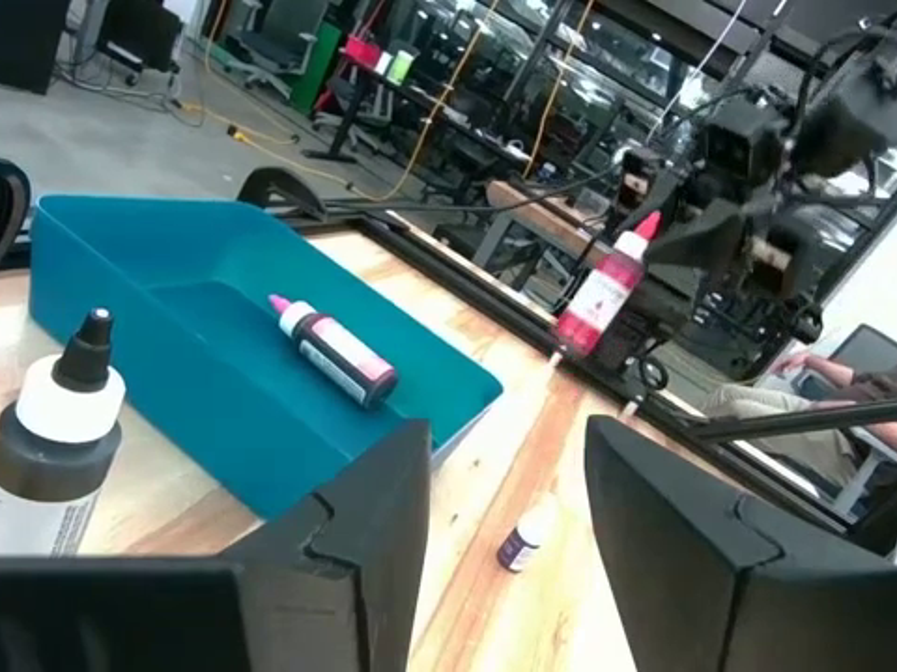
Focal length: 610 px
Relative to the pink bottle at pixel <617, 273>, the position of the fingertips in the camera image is lower.
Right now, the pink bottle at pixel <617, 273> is 37.3 cm from the gripper tips.
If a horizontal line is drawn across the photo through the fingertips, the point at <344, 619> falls below it.
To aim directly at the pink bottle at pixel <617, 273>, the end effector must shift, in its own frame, down.
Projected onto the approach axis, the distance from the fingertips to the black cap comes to 6.7 cm.
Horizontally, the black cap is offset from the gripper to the left.
